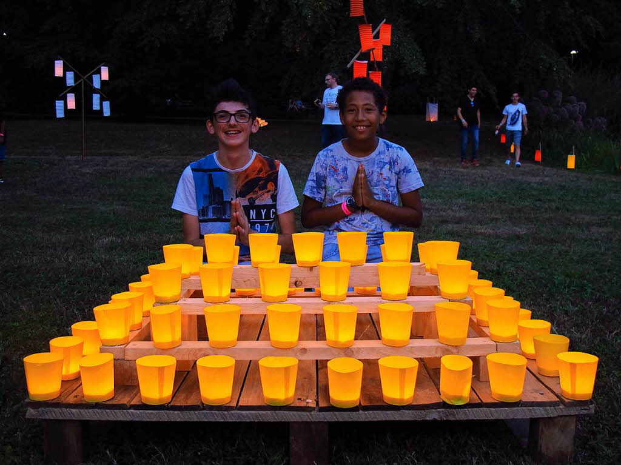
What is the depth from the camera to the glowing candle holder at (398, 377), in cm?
215.4
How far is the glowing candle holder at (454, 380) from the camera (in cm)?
217.4
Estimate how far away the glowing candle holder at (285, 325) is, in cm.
227.3
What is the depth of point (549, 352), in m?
2.420
